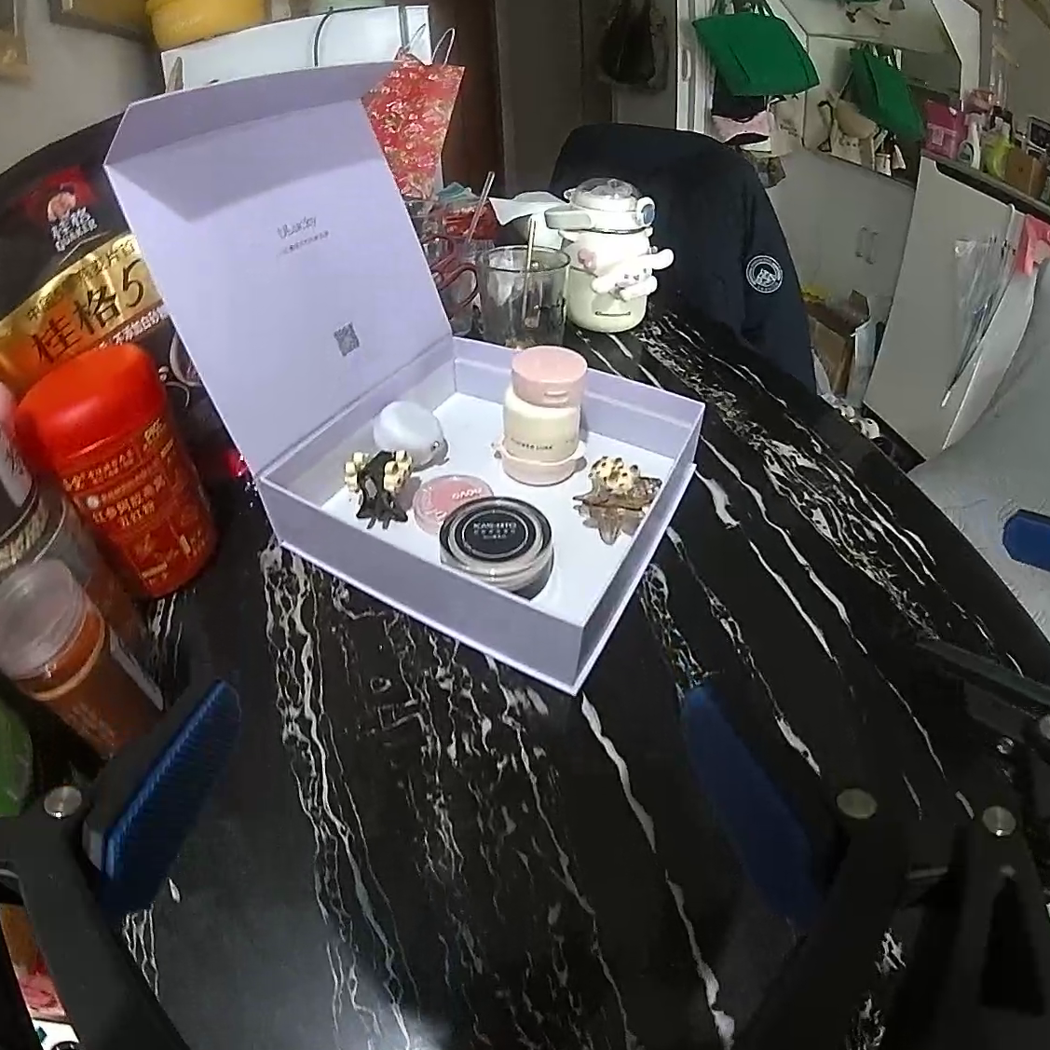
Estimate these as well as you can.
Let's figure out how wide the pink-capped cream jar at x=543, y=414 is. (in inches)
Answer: about 2.1 inches
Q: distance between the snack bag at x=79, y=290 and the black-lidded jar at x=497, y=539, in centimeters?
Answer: about 32.1 centimeters
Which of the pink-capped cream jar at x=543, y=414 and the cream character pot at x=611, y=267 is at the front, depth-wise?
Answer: the pink-capped cream jar
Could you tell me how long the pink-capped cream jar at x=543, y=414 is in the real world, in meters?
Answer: about 0.098 meters
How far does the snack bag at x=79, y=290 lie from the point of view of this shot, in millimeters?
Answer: about 296 millimeters
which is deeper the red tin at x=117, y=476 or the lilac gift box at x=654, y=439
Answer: the lilac gift box
